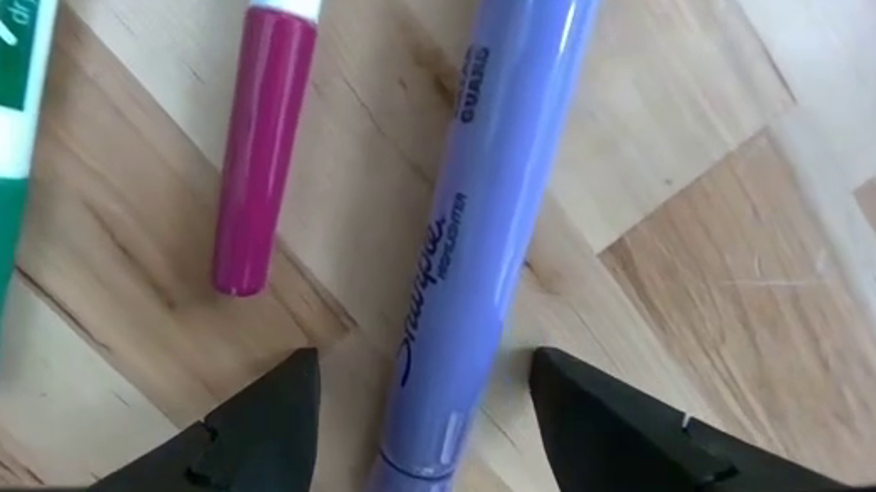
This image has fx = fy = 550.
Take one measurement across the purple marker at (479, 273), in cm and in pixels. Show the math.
Actual size ~ 1.6 cm
Opposite edges: (422, 257), (515, 284)
Size in pixels = sqrt((515 - 422)**2 + (284 - 257)**2) = 97 px
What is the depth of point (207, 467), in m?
0.06
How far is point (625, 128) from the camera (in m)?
0.09
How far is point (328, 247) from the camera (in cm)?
9.5
